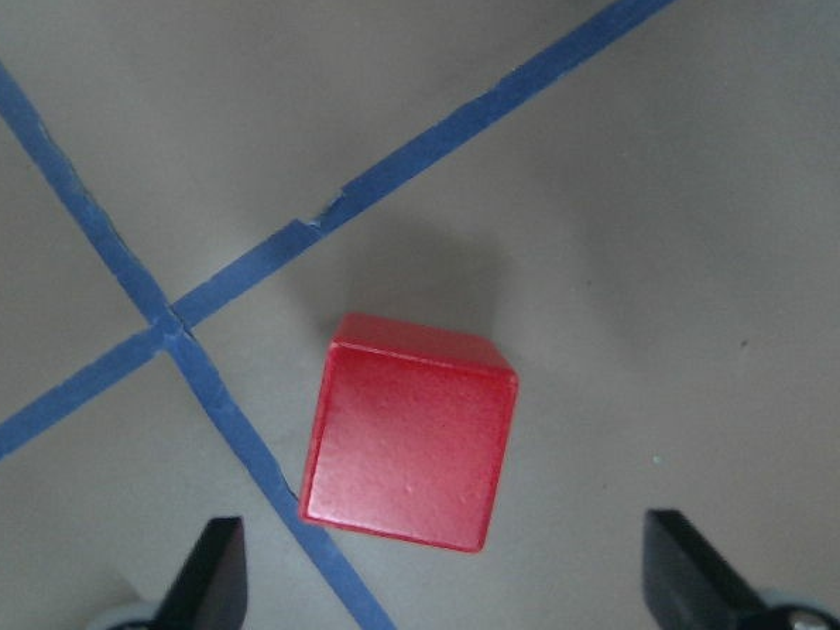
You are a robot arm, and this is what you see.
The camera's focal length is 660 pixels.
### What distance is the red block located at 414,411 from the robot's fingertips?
~2.8 centimeters

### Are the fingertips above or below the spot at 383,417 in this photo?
below

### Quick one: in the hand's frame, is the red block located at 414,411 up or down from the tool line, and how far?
2.6 centimeters up

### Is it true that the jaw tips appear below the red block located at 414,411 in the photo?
yes

